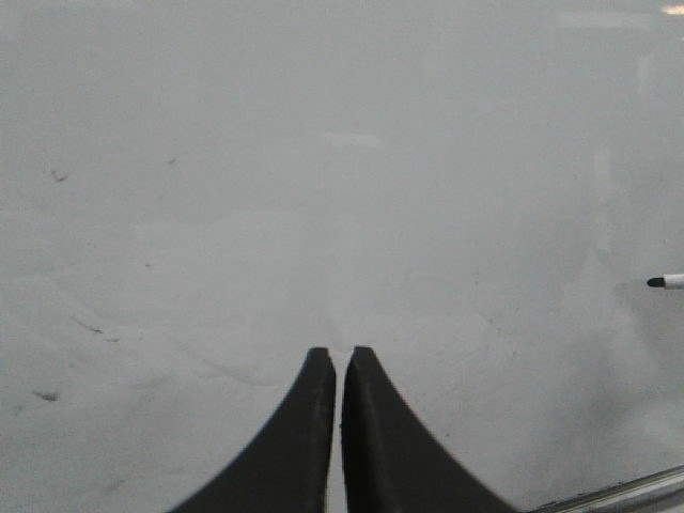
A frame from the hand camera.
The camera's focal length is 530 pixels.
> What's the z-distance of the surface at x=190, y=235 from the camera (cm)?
approximately 17.5 centimetres
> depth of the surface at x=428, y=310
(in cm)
approximately 22.6 centimetres
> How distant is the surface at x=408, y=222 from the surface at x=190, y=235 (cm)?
approximately 8.3 centimetres
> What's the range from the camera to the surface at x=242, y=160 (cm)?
approximately 17.4 centimetres
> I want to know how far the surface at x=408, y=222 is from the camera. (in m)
approximately 0.207 metres
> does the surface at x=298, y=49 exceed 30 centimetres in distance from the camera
nope
